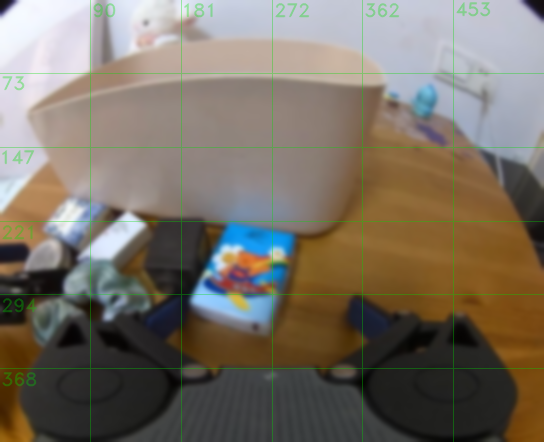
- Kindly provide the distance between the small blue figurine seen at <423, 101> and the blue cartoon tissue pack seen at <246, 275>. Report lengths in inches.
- I'd say 19 in.
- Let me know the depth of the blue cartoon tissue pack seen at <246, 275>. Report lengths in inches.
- Looks like 6 in.
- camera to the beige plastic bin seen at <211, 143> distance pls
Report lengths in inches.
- 5 in or so.
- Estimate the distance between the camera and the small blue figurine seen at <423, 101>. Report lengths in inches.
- The small blue figurine seen at <423, 101> sits about 15 in away.
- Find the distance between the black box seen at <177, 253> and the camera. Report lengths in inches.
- Estimated at 6 in.
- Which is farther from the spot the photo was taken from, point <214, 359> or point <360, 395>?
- Point <214, 359> lies farther out.
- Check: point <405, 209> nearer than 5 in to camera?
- No
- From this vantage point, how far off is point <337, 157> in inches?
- Estimated at 5 in.
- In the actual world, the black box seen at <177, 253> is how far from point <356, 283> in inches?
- Roughly 5 in in a straight line.
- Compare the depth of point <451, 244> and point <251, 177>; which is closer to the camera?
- I'd say point <251, 177>.
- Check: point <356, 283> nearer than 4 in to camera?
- No
